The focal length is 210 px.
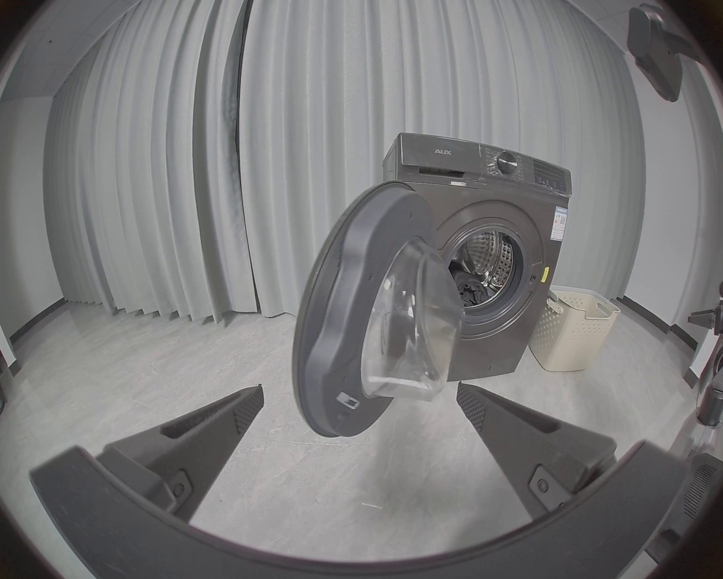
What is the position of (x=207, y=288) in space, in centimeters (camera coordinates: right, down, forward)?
(-83.0, 0.0, 94.6)

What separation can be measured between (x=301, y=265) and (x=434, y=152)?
0.865 metres

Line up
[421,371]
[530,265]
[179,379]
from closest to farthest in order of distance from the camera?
[421,371] < [530,265] < [179,379]

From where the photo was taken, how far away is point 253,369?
82.3 centimetres

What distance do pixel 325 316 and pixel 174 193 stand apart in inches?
45.56

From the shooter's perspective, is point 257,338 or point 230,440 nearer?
point 230,440

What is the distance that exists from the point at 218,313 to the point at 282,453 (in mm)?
851

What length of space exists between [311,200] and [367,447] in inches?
42.83

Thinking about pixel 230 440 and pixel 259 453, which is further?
pixel 259 453

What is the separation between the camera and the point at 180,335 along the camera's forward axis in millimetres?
973

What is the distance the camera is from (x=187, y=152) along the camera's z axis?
67.3cm

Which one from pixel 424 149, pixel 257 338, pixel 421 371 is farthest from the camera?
pixel 257 338

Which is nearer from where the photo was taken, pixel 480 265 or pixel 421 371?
pixel 421 371

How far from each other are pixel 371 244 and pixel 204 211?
3.645 ft

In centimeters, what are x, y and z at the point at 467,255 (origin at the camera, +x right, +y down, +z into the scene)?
(46.6, -14.6, 84.2)

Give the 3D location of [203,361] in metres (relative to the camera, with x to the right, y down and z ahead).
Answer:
(-0.777, 0.363, 0.824)

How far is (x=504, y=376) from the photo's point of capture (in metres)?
0.781

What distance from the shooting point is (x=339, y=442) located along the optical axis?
564 millimetres

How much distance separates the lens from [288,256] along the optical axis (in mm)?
1057

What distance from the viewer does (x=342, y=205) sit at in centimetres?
101.3

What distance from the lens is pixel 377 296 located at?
0.240 m

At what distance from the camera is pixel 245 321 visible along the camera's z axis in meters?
1.166

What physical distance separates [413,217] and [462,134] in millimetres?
1034
